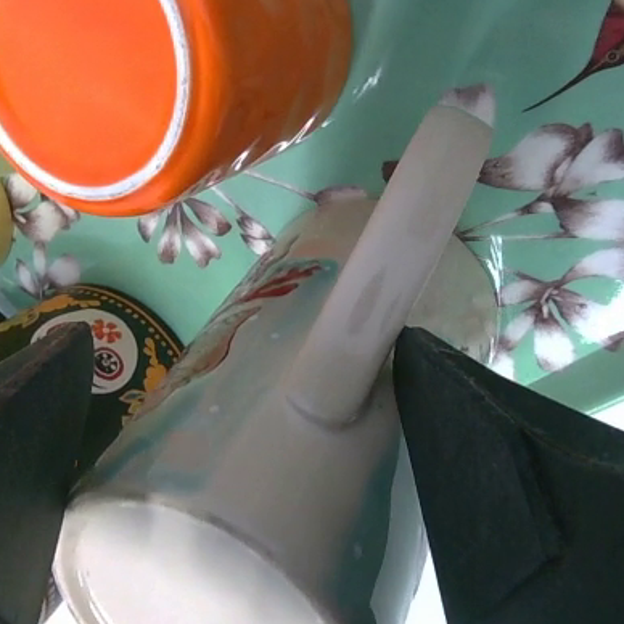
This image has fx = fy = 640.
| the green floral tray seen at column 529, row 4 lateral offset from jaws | 0.08 meters right |
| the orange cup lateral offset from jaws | 0.02 meters left |
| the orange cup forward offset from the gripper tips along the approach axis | 0.05 meters |
